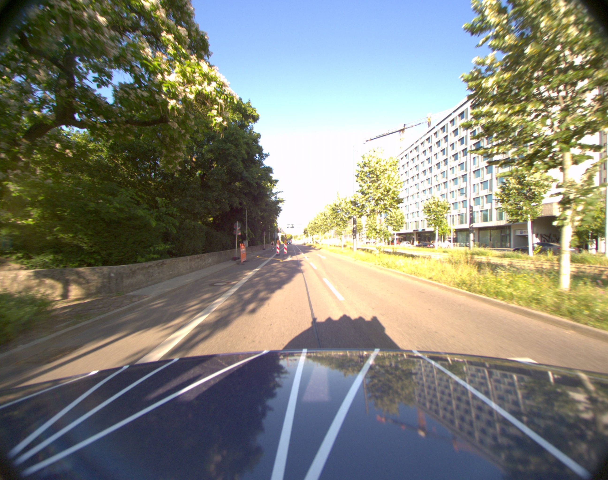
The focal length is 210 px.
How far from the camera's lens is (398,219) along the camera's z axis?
34089 millimetres

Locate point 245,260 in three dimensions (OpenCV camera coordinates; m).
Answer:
(-4.52, 1.40, 16.09)

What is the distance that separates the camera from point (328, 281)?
8456 millimetres

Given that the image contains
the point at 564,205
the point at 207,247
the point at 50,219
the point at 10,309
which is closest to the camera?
the point at 10,309

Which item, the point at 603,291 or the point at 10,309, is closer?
the point at 10,309

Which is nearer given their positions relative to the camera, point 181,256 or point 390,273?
point 390,273

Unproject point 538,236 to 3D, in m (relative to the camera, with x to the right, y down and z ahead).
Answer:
(36.70, -0.99, 33.61)

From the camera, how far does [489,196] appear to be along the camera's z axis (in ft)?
137

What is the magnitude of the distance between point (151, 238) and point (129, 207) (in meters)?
1.48

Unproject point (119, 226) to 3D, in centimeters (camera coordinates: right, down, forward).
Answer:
(-633, -56, 729)

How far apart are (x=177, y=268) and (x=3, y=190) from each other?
17.1 ft

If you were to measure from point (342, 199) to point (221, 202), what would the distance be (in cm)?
1333

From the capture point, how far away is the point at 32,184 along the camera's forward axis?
6.94 m

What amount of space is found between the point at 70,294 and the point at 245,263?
10.8 metres

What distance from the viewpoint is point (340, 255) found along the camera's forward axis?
19.1 meters

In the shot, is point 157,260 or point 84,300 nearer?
point 84,300

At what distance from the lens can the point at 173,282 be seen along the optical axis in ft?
27.8

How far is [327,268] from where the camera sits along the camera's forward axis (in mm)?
11960

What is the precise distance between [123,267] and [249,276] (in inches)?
180

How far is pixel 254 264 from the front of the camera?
15.0m

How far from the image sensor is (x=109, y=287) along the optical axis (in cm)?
577

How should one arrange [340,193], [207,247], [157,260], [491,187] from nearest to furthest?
[157,260]
[207,247]
[340,193]
[491,187]

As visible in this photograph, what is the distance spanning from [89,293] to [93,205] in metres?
3.46
